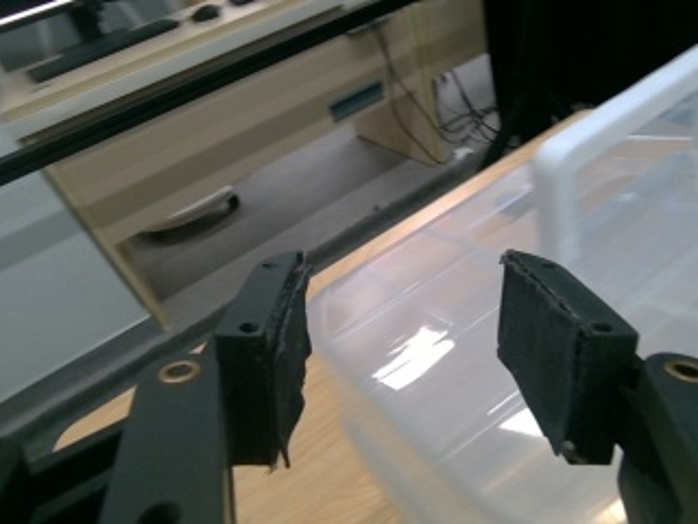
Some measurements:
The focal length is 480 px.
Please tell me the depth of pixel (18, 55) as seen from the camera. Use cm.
171cm.

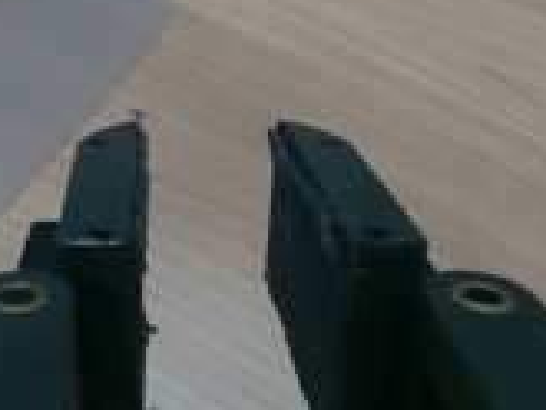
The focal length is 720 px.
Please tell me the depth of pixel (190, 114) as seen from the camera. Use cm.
25cm.

